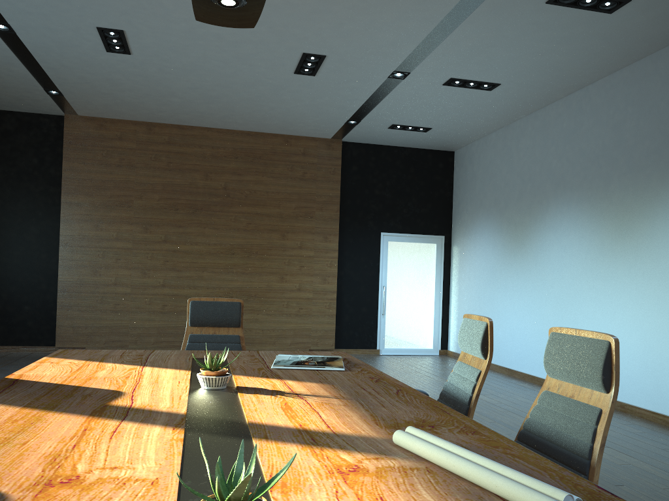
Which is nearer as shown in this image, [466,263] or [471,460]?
[471,460]

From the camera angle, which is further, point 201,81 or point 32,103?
point 32,103

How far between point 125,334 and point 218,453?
8167 mm

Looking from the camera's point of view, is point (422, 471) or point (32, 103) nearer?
point (422, 471)

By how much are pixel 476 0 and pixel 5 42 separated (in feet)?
16.1

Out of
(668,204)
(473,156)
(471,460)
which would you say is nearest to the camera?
(471,460)

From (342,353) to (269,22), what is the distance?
3441mm

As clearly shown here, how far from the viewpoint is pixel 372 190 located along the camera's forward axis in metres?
10.2

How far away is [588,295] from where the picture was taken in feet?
22.1

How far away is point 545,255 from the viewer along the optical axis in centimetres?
761

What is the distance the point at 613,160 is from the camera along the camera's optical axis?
6424 millimetres

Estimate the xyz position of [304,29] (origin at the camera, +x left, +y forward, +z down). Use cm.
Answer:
(30, 562, -241)

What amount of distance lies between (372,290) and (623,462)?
616cm

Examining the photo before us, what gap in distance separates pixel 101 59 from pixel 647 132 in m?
5.99

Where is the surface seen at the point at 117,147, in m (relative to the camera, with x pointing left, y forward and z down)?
(3.42, 9.14, -2.06)

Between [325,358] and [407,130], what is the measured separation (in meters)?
6.58

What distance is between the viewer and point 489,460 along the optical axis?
141 centimetres

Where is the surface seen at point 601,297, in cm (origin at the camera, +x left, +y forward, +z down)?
(-301, 653, 23)

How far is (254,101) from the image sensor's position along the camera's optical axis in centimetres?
797

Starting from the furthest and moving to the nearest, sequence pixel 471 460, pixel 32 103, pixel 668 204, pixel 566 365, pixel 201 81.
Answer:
pixel 32 103 > pixel 201 81 > pixel 668 204 > pixel 566 365 > pixel 471 460

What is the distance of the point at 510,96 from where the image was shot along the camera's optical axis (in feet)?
24.2

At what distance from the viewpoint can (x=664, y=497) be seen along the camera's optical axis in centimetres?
360

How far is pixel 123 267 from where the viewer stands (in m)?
9.15
